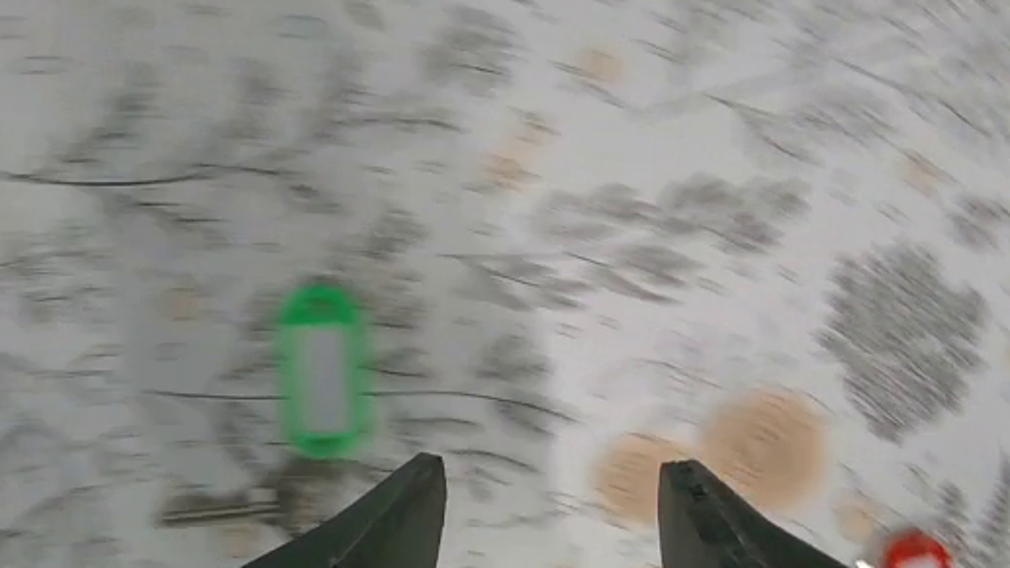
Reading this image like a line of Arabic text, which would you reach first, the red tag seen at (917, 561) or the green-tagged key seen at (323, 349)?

the red tag

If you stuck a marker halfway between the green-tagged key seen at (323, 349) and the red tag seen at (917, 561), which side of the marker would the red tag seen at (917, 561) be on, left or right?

right

